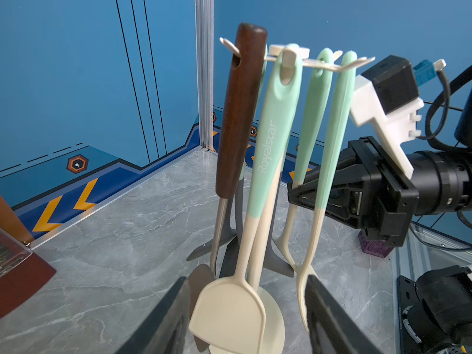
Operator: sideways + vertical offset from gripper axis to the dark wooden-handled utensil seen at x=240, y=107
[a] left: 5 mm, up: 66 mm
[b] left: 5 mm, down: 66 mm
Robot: a
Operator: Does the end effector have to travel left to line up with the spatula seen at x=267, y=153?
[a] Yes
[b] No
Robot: b
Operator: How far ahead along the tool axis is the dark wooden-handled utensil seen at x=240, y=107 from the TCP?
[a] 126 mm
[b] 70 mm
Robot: b
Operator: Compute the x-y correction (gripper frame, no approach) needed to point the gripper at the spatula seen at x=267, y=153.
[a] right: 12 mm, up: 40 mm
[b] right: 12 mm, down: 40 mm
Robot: a
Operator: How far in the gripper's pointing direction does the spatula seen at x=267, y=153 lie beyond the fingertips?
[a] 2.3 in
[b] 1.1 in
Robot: a
